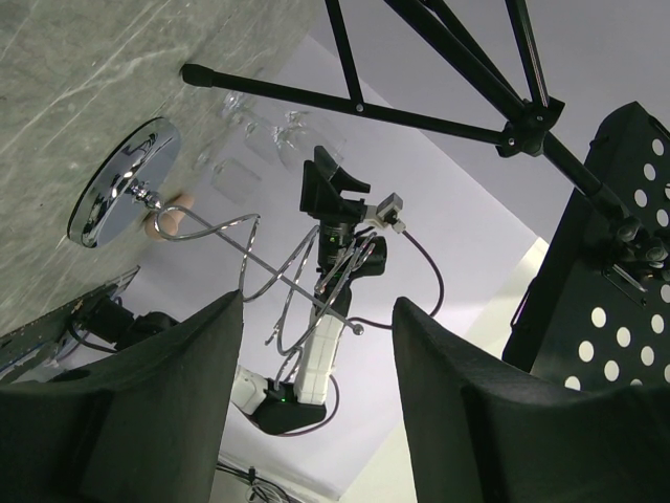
[INFO] camera-to-surface at (522, 148) distance (meters): 0.373
[INFO] distance the surface at (296, 200) to the surface at (486, 343) (meters): 0.733
[INFO] more distant of the surface at (296, 200) / the surface at (486, 343): surface at (486, 343)
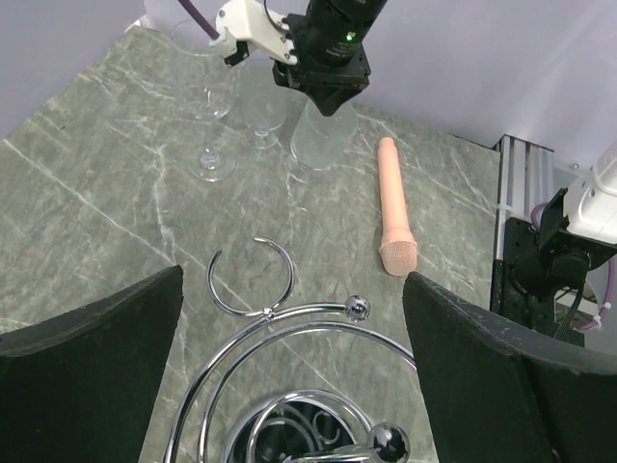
[INFO] camera-to-surface at (436, 439) distance (meters): 0.110
[INFO] distance the surface at (132, 340) to the surface at (191, 357) (meters): 0.331
[INFO] more distant of the surface at (196, 35) / the surface at (521, 294): surface at (521, 294)
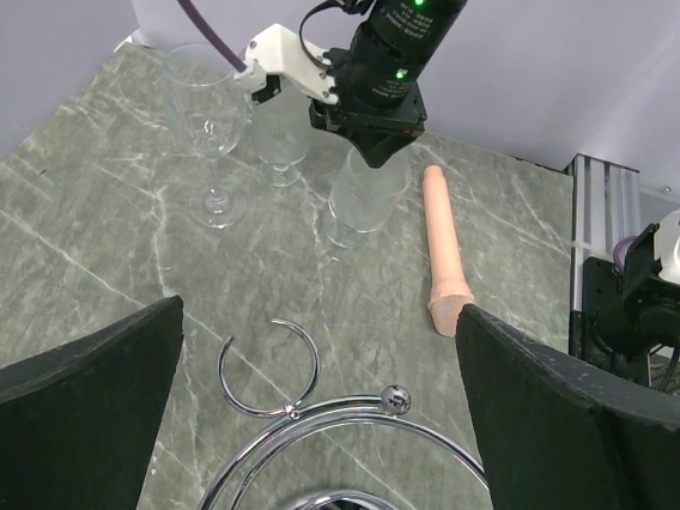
[INFO] camera-to-surface at (304, 357) distance (meters): 0.476
[INFO] distance the surface at (6, 398) to the surface at (321, 105) (meters): 0.345
[INFO] more distant of the surface at (553, 138) / the surface at (321, 105): surface at (553, 138)
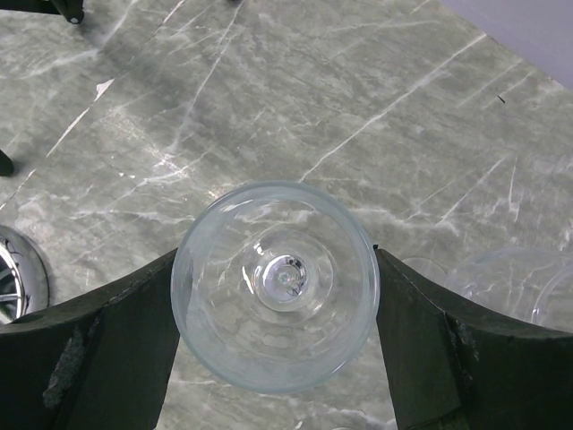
[INFO] camera-to-surface at (161, 55) distance (meters): 0.352
[INFO] distance the surface at (556, 171) to the surface at (483, 136) (meters): 0.080
